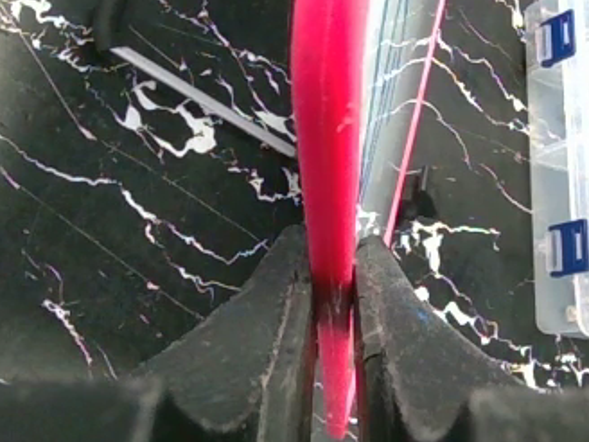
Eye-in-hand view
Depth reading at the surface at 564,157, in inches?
Around 15.8 inches.
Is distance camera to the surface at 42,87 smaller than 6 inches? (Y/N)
N
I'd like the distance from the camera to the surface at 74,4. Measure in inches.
Around 12.0 inches.
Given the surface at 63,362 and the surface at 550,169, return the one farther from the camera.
The surface at 550,169 is farther.
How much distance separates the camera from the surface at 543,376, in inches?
Around 15.8 inches.
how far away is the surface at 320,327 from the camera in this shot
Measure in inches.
Its depth is about 4.8 inches.
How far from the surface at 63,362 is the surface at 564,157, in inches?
The distance is about 10.5 inches.
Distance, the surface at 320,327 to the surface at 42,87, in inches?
8.2 inches
